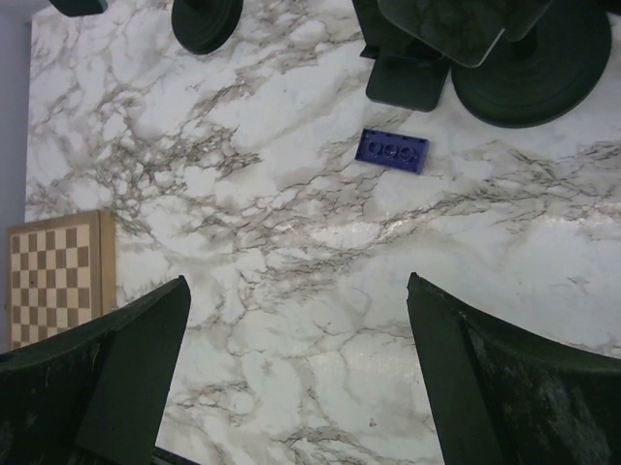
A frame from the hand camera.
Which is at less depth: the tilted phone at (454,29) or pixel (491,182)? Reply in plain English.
Of the tilted phone at (454,29) and pixel (491,182), the shallower in depth is the tilted phone at (454,29).

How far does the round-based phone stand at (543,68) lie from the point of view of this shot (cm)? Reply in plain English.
The range from the camera to the round-based phone stand at (543,68) is 29.0 cm.

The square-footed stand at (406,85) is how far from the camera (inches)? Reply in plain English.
Looking through the camera, the square-footed stand at (406,85) is about 13.9 in away.

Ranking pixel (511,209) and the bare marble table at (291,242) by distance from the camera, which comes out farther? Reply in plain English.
As for pixel (511,209) and the bare marble table at (291,242), the farther away is the bare marble table at (291,242).

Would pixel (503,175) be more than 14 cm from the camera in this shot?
Yes.

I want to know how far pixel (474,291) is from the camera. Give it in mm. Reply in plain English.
From the lens, pixel (474,291) is about 326 mm away.

